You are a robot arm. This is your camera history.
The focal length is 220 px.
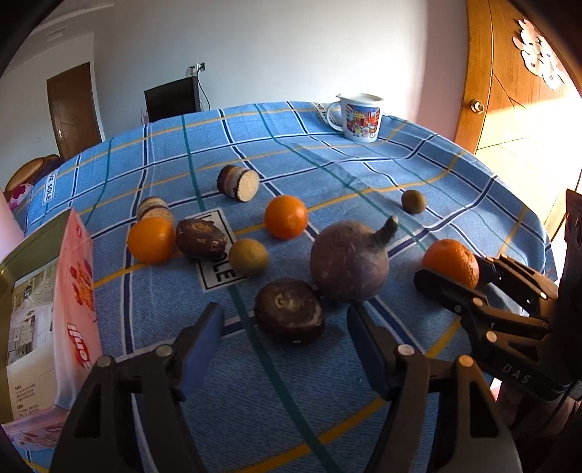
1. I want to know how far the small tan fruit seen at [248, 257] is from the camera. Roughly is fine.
It's 14 cm away.
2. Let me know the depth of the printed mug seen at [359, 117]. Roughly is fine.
The camera is 36 cm from the printed mug seen at [359, 117].
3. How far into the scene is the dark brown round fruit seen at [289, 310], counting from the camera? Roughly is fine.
11 cm from the camera.
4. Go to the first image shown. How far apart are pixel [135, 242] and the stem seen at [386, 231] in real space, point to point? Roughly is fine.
I'd say 16 cm.
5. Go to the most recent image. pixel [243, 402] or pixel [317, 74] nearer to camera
That would be pixel [243, 402].
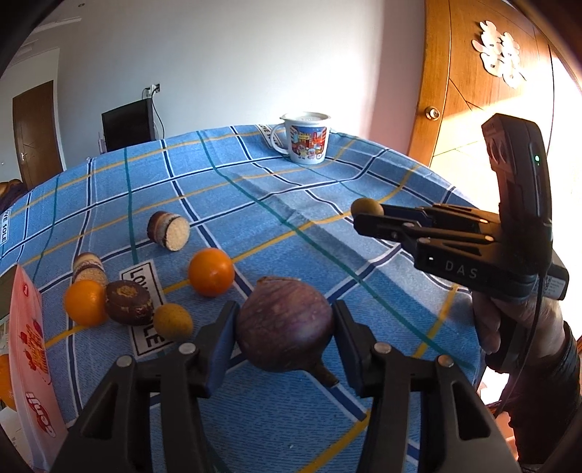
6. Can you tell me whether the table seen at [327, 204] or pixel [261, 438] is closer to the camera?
Should be pixel [261, 438].
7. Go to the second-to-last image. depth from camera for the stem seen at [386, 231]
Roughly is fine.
Looks like 10 cm.
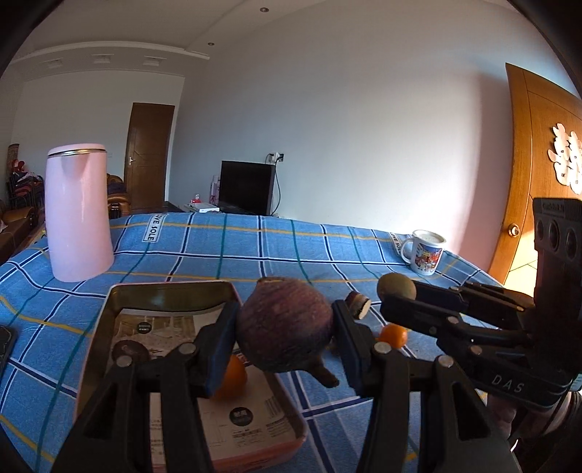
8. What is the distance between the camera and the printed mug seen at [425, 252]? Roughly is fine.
The printed mug seen at [425, 252] sits about 47 cm away.
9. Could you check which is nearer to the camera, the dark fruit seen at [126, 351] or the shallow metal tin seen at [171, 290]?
The dark fruit is closer to the camera.
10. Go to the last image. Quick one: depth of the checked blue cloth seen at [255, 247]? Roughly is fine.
Maybe 45 cm.
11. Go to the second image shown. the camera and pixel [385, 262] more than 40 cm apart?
Nope.
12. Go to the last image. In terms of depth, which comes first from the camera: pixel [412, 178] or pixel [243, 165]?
Pixel [412, 178] is closest.
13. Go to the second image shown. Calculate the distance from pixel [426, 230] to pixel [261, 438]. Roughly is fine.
Approximately 16 cm.
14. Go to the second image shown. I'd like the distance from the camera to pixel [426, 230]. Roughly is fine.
12 cm.
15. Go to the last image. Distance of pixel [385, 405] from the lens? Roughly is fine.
Maybe 5 cm.
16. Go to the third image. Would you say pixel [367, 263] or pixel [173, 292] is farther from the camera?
Pixel [367, 263], I'd say.
